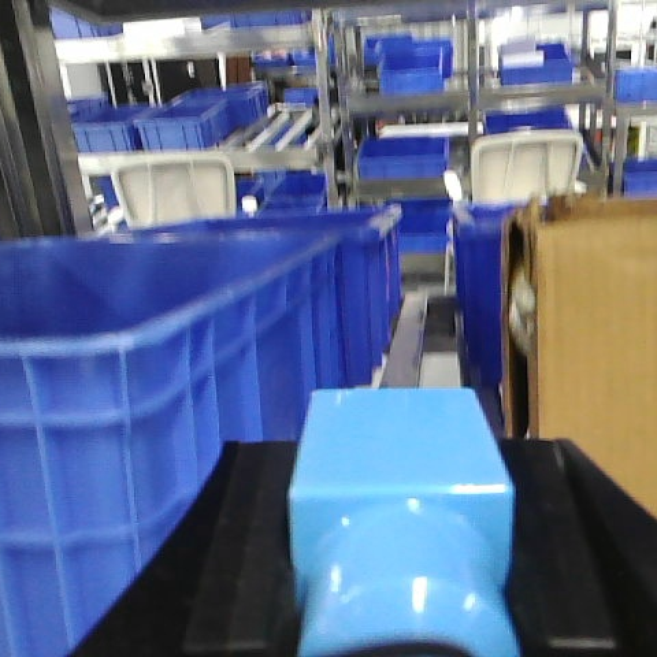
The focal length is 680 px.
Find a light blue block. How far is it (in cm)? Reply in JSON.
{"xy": [401, 489], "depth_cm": 8.8}
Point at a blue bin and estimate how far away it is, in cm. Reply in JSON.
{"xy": [112, 359], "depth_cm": 24.9}
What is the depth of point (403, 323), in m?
0.881
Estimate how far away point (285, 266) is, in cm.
42.6
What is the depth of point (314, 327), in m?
0.533
